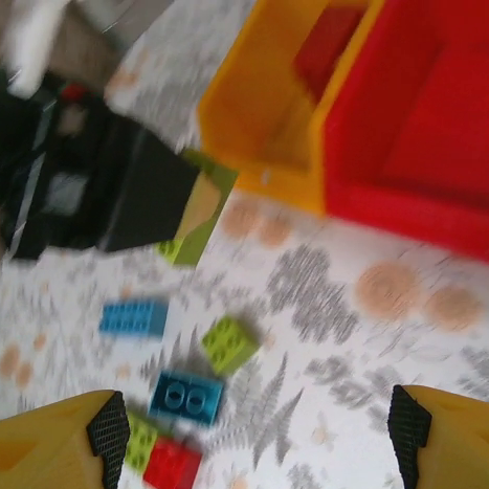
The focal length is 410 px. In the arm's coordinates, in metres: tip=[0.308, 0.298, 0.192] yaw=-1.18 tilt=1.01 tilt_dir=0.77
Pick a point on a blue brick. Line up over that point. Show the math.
Blue brick: at (189, 397)
Where the gripper would land: (415, 432)
Error right in the image ~ -0.150 m
Error up in the image ~ 0.028 m
Image right, in the arm's axes = (cos(yaw), sin(yaw)) = (cos(-1.18), sin(-1.18)) = (0.381, -0.925)
Image up, in the arm's axes = (-sin(yaw), cos(yaw)) = (0.925, 0.381)
Move = error right * image right + error up * image up = -0.150 * (0.381, -0.925) + 0.028 * (0.925, 0.381) = (-0.031, 0.149) m
New position = tip + move = (0.308, 0.298) + (-0.031, 0.149) = (0.277, 0.447) m
Distance to move = sqrt((-0.031)**2 + 0.149**2) = 0.152 m
Lined up before the move (within 0.02 m)? 0.152 >= 0.02, so no
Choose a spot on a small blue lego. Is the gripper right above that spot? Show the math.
Small blue lego: at (130, 316)
Where the gripper would land: (415, 432)
Error right in the image ~ -0.222 m
Error up in the image ~ 0.102 m
Image right, in the arm's axes = (cos(yaw), sin(yaw)) = (cos(-1.18), sin(-1.18)) = (0.381, -0.925)
Image up, in the arm's axes = (-sin(yaw), cos(yaw)) = (0.925, 0.381)
Move = error right * image right + error up * image up = -0.222 * (0.381, -0.925) + 0.102 * (0.925, 0.381) = (0.010, 0.244) m
New position = tip + move = (0.308, 0.298) + (0.010, 0.244) = (0.318, 0.542) m
Distance to move = sqrt(0.010**2 + 0.244**2) = 0.244 m
Lined up (within 0.02 m)? 0.244 >= 0.02, so no
